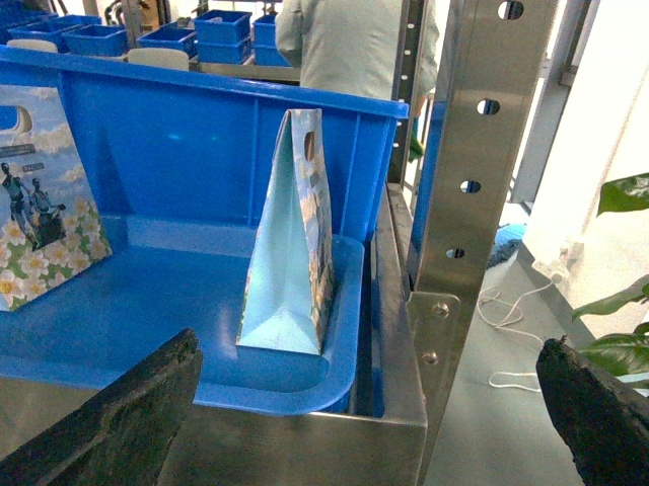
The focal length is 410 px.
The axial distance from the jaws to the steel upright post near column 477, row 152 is 18 centimetres.
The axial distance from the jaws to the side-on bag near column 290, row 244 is 15 centimetres.
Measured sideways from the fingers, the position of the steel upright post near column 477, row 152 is 8 centimetres to the right.
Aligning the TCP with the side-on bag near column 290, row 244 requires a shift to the left.
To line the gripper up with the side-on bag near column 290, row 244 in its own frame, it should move 4 centimetres to the left and 6 centimetres down.
